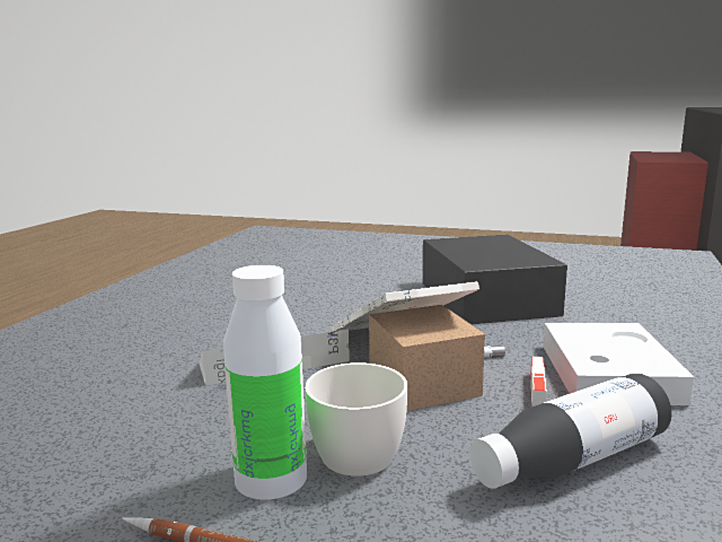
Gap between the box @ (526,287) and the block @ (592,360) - 7 cm
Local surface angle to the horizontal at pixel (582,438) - 66°
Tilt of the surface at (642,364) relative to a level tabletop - 0°
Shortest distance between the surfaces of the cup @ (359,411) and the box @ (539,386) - 12 cm
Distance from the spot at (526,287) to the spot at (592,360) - 16 cm
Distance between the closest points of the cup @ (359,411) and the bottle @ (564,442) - 5 cm
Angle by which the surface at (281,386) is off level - 90°
